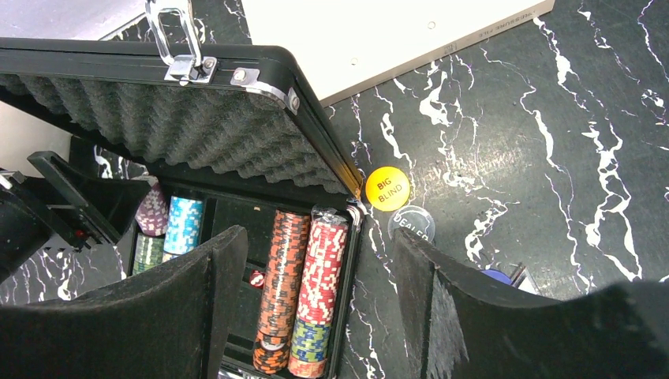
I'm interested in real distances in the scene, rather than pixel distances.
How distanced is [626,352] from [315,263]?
323mm

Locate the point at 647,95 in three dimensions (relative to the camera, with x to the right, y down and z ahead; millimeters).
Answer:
(284, -89, 308)

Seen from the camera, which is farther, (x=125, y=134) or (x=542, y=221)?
(x=125, y=134)

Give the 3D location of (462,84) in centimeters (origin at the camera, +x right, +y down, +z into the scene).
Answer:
(13.4, -11.4, 35.8)

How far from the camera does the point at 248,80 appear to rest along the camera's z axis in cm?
16.5

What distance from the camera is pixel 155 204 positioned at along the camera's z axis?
41.3 centimetres

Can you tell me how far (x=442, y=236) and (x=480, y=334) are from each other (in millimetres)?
309

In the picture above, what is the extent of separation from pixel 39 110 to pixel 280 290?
0.945 ft

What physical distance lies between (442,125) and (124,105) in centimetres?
29.6

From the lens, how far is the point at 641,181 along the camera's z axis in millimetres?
307

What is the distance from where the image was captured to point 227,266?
12.5cm

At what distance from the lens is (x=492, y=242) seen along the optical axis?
0.344 meters

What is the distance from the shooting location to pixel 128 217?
34.7 cm

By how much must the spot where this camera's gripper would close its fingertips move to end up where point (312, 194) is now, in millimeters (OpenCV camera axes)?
(-16, -16, 213)

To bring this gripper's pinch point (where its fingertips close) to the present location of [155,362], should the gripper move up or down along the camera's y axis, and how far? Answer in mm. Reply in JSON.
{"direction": "down", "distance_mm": 19}

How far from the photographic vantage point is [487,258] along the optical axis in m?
0.345

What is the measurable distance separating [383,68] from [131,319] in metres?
0.349

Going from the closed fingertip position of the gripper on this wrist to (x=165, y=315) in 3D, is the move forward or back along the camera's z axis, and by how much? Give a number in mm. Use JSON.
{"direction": "back", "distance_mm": 71}

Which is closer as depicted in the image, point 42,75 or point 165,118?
point 42,75

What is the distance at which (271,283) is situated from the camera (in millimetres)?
367

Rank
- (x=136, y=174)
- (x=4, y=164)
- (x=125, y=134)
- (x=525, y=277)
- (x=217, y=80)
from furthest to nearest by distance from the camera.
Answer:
(x=136, y=174) → (x=4, y=164) → (x=125, y=134) → (x=525, y=277) → (x=217, y=80)

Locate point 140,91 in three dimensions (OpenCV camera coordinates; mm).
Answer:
(-131, -68, 228)

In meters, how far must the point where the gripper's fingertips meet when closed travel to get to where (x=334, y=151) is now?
0.120

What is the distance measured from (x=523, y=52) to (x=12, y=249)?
19.23 inches

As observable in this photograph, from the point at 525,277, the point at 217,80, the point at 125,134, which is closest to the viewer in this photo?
the point at 217,80

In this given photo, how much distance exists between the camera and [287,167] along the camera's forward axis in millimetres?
329
